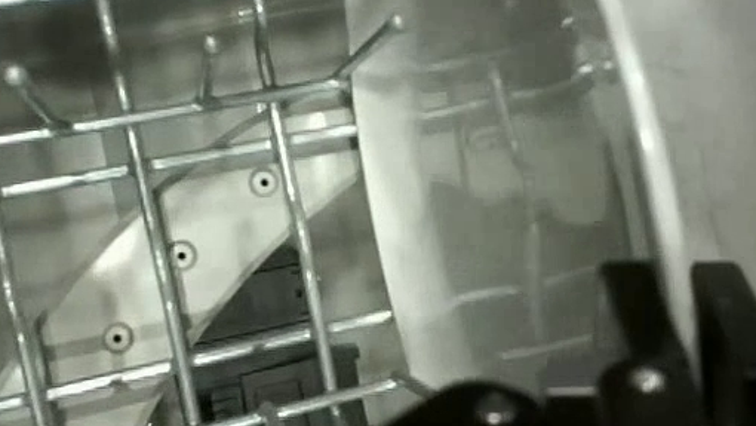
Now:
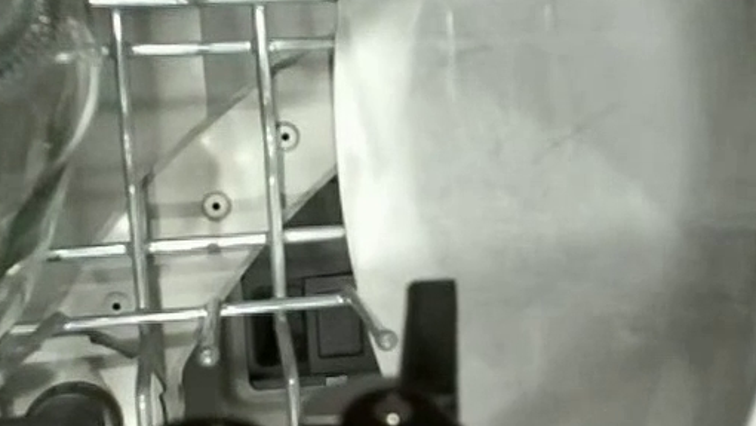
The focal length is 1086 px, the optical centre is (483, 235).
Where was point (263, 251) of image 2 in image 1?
[171, 379]
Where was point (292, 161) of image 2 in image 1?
[192, 279]
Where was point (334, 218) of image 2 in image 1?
[243, 332]
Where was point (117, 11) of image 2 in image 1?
out of view
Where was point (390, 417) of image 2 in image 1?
on the gripper
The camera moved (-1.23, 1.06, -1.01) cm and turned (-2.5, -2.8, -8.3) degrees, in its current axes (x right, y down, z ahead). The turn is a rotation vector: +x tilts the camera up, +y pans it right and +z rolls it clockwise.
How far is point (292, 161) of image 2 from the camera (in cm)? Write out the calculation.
Same point in image 1: (192, 279)
Lens distortion: small
With the camera's turn undone = (192, 279) rotated by (2.5, 2.8, 8.3) degrees = (248, 193)
Disparity in x = 248 - 292 = -44 px
Pixels from centre = 248 - 483 = -235 px
Depth = (focal length × move right - pixels from centre × move ahead) / disparity = (1086 × (-1.23) - (-235) × (-1.01)) / (-44) = (-1335.78 - 237.35) / (-44) = -1573.13 / (-44) = 35.8 cm
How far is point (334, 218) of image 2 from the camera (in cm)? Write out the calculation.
Same point in image 1: (243, 332)
Lens distortion: small
With the camera's turn undone = (243, 332) rotated by (2.5, 2.8, 8.3) degrees = (291, 252)
Disparity in x = 291 - 334 = -43 px
Pixels from centre = 291 - 483 = -192 px
Depth = (focal length × move right - pixels from centre × move ahead) / disparity = (1086 × (-1.23) - (-192) × (-1.01)) / (-43) = (-1335.78 - 193.92) / (-43) = -1529.7 / (-43) = 35.6 cm
